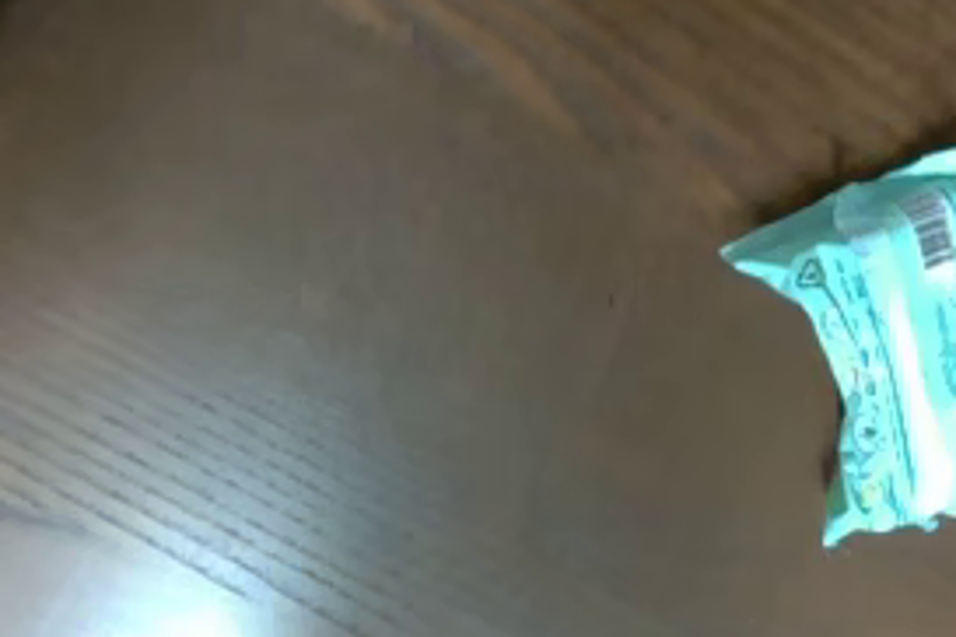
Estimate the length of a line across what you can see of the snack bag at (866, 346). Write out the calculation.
Real size ~ 10.7 cm
Edges: (842, 192), (895, 527)
Size in pixels = sqrt((895 - 842)**2 + (527 - 192)**2) = 339 px
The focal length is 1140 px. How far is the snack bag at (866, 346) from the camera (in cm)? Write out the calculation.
Depth = focal length * real size / size in pixels = 1140 * 10.7 / 339 = 36.0 cm
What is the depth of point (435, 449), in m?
0.368
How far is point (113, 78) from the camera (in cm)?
33.0
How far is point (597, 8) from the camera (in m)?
0.350
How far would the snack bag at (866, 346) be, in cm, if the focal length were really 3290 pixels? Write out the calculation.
Depth = focal length * real size / size in pixels = 3290 * 10.7 / 339 = 103.8 cm
